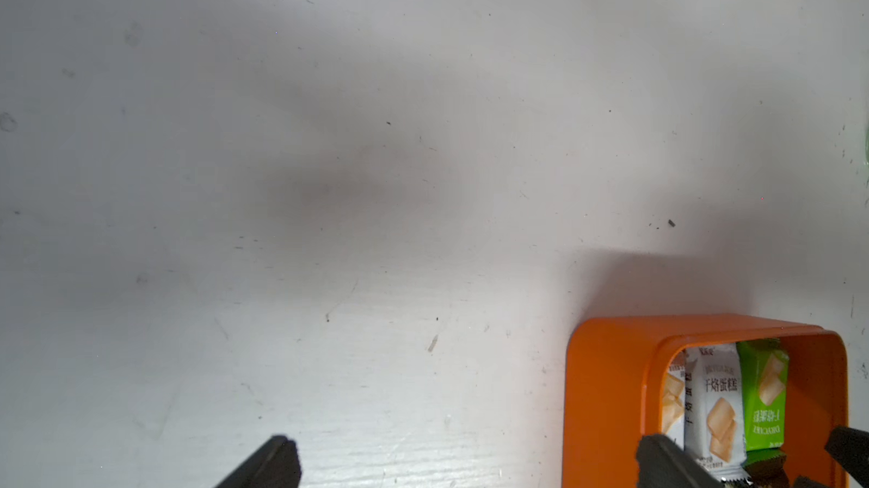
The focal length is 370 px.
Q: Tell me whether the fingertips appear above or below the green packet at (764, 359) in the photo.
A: Below
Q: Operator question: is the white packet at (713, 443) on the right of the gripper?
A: Yes
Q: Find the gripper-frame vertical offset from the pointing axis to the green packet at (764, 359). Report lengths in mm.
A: Down 85 mm
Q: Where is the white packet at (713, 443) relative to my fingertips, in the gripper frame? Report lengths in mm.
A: Right 140 mm; down 104 mm; forward 77 mm
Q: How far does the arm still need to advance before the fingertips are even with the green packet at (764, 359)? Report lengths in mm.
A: 120 mm
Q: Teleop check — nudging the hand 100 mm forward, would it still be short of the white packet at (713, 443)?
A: No
